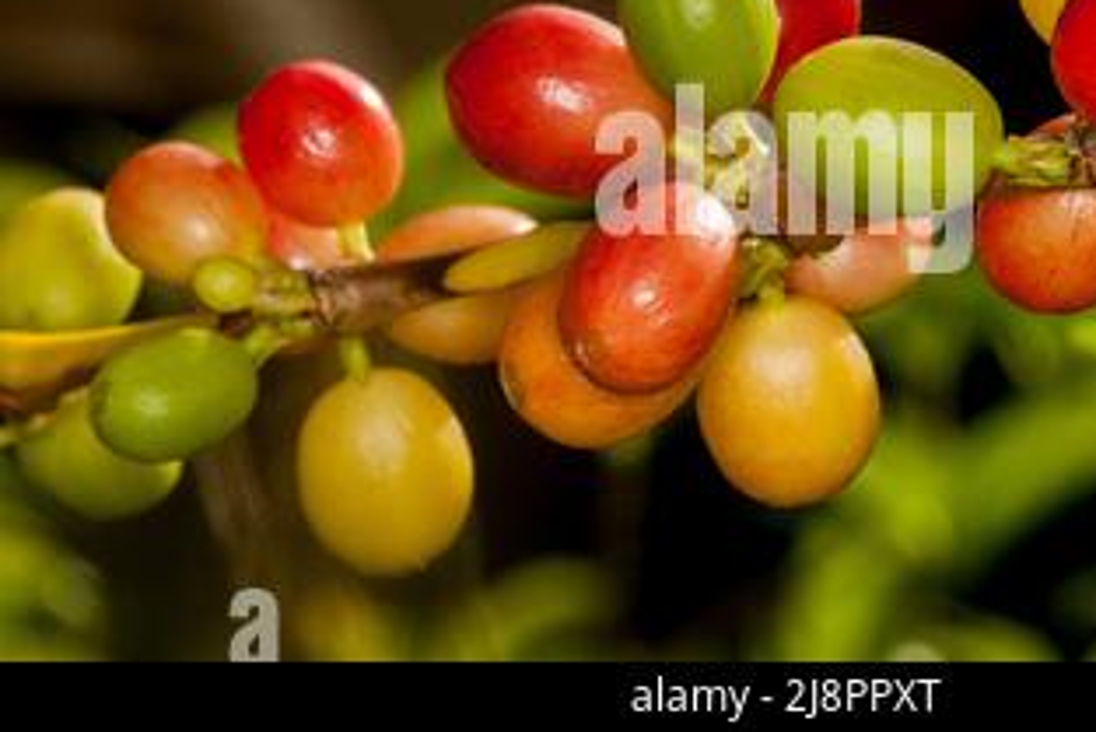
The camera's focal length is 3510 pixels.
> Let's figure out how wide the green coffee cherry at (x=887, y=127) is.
Roughly 1.2cm.
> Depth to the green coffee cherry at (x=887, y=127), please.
Roughly 23.5cm.
